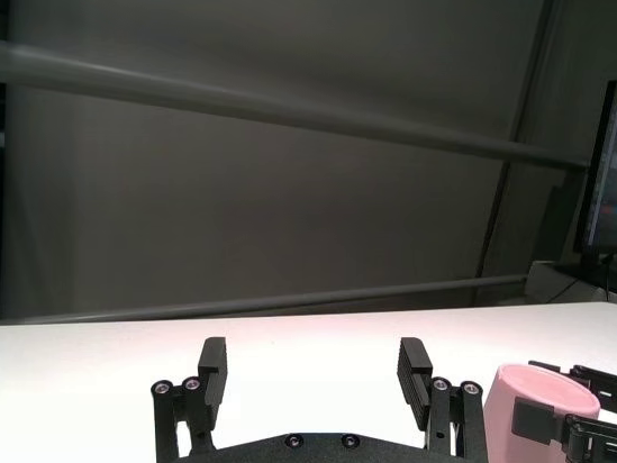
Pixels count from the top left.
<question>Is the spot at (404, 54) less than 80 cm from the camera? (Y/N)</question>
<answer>N</answer>
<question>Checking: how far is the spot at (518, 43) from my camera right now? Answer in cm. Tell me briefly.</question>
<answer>From the viewpoint of this photo, the spot at (518, 43) is 127.7 cm away.</answer>
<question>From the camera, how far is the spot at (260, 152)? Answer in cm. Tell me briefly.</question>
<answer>The depth of the spot at (260, 152) is 92.2 cm.</answer>
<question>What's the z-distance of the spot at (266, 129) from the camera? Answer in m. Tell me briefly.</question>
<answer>Measured from the camera, the spot at (266, 129) is 0.915 m away.</answer>
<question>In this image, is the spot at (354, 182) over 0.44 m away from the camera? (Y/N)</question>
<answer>Y</answer>
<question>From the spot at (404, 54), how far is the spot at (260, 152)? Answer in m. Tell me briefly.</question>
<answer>The 3D distance between the spot at (404, 54) and the spot at (260, 152) comes to 0.446 m.</answer>
